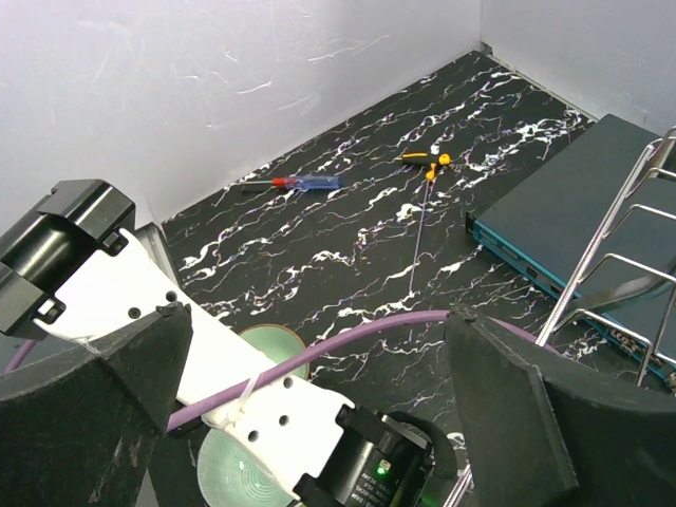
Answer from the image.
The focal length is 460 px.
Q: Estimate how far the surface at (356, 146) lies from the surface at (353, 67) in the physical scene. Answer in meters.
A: Roughly 0.138 m.
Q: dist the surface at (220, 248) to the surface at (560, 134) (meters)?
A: Roughly 0.588 m.
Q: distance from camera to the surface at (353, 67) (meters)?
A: Roughly 0.813 m.
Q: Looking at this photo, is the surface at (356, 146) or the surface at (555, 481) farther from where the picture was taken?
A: The surface at (356, 146).
